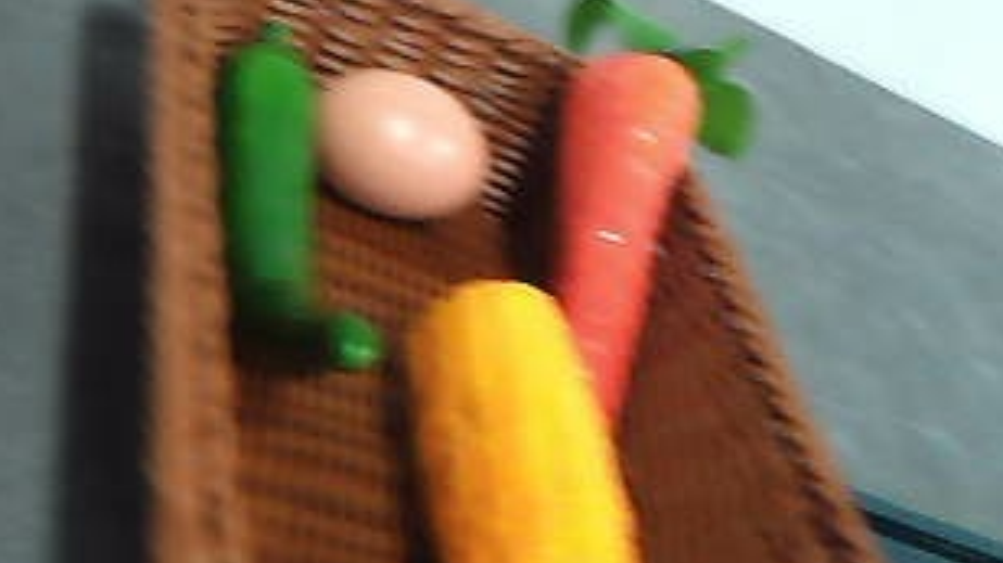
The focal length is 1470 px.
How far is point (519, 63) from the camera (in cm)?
50.1
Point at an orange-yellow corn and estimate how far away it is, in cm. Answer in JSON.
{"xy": [525, 502], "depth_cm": 33.4}
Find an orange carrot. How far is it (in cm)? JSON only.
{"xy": [623, 206], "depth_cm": 45.2}
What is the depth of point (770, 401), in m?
0.414
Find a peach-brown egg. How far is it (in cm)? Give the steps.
Pixel: (402, 144)
Edge pixels: (405, 73), (405, 219)
Span in pixels = 219 - 73 = 146 px
True span ≈ 4.5 cm
Depth = focal length * true span / span in pixels = 1470 * 4.5 / 146 = 45.3 cm
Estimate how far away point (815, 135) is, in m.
0.792
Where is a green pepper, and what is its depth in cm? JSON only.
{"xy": [271, 190], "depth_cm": 39.7}
